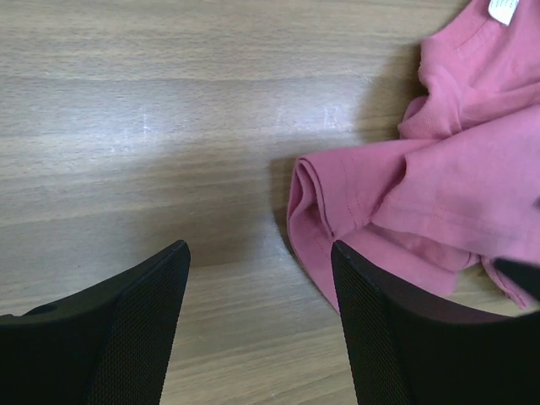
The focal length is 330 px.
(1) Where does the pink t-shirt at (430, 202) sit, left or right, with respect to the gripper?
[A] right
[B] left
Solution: [A] right
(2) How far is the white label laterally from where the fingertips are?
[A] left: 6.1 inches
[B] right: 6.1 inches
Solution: [B] right: 6.1 inches
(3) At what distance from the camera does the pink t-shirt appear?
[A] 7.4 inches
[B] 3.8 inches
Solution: [A] 7.4 inches
